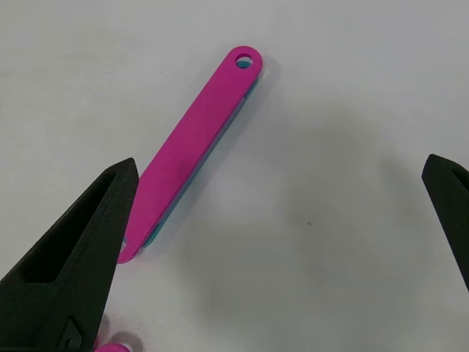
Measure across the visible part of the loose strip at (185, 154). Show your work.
Physical size ≈ 2.2 cm
Edges: (165, 141), (202, 166)
Size in the image = √((202 - 165)² + (166 - 141)²) = 45 px
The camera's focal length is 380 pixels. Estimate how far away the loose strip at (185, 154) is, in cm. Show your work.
Depth = focal length × physical size / size in the image = 380 × 2.2 / 45 = 18.6 cm
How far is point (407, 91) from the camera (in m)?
0.21
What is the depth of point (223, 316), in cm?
17.8
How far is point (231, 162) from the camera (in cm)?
19.7
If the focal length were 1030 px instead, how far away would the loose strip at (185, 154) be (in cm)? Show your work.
Depth = focal length × physical size / size in the image = 1030 × 2.2 / 45 = 50.4 cm
